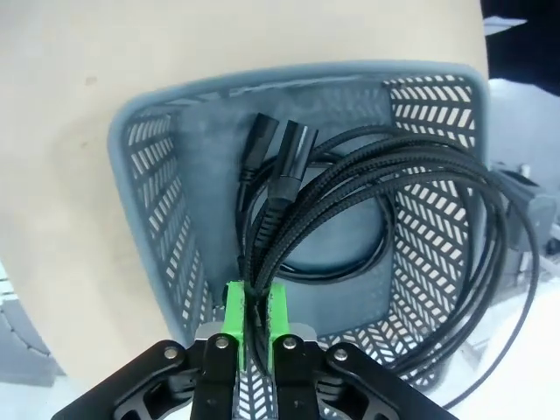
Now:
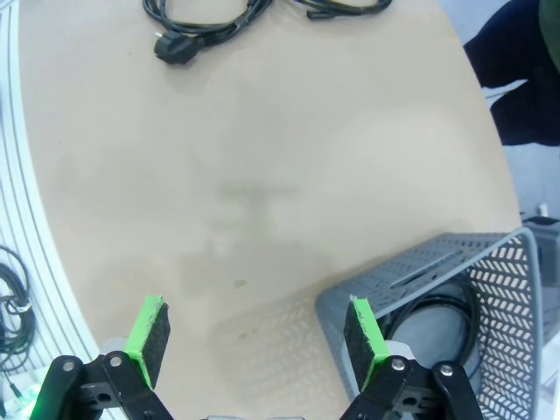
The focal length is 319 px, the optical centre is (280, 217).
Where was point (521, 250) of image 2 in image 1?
[468, 114]
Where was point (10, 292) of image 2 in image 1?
out of view
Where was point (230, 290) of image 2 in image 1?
[79, 87]
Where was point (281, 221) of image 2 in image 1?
[151, 13]
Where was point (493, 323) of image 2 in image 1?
[414, 224]
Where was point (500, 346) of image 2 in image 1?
[419, 261]
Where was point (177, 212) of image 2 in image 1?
[51, 1]
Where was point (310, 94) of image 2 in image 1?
out of view
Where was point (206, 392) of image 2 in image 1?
[43, 213]
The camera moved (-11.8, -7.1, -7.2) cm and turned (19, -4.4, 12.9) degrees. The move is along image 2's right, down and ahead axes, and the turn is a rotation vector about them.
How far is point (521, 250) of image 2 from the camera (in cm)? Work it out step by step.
In image 1: (468, 114)
Lens distortion: too large to triangulate
Depth ≈ 25.9 cm
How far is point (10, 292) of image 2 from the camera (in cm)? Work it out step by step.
In image 1: out of view, so can't triangulate
Depth ≈ 29.0 cm
